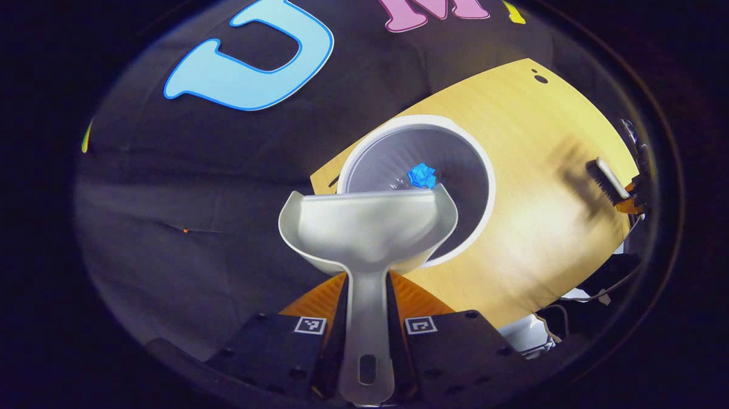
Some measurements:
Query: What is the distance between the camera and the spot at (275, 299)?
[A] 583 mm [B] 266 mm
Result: A
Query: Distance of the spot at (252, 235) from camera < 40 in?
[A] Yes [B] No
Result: A
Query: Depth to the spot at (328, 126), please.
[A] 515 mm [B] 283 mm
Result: A
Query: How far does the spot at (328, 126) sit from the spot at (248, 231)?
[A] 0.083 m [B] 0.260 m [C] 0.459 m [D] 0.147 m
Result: C
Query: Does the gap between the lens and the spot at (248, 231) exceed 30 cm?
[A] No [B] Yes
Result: B
